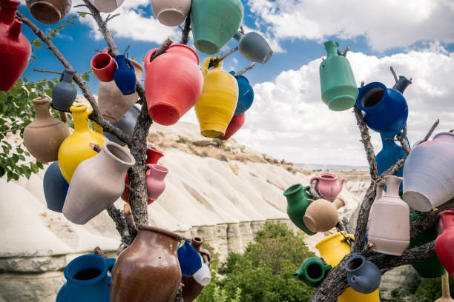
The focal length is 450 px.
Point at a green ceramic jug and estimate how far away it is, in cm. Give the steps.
Location: (337, 80)
Edge pixels: (330, 41), (343, 110)
Apparent size = sqrt((343 - 330)^2 + (110 - 41)^2) = 70 px
Real size: about 26.6 cm
Distance = focal length * real size / apparent size = 450 * 26.6 / 70 = 171.0 cm
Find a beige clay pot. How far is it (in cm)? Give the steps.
Location: (44, 133)
Edge pixels: (43, 98), (45, 162)
Apparent size = sqrt((45 - 43)^2 + (162 - 98)^2) = 64 px
Real size: about 20.4 cm
Distance = focal length * real size / apparent size = 450 * 20.4 / 64 = 143.4 cm
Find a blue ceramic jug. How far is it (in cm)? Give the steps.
Location: (383, 108)
Edge pixels: (363, 87), (403, 128)
Apparent size = sqrt((403 - 363)^2 + (128 - 87)^2) = 57 px
Real size: about 21.4 cm
Distance = focal length * real size / apparent size = 450 * 21.4 / 57 = 168.9 cm
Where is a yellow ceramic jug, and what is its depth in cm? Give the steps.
Location: (216, 100)
Edge pixels: (213, 137), (217, 57)
Apparent size = sqrt((217 - 213)^2 + (137 - 57)^2) = 80 px
Real size: about 28.1 cm
Distance = focal length * real size / apparent size = 450 * 28.1 / 80 = 158.1 cm
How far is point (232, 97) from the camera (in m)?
1.587
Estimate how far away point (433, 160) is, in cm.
136.0
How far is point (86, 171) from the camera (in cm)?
124.0
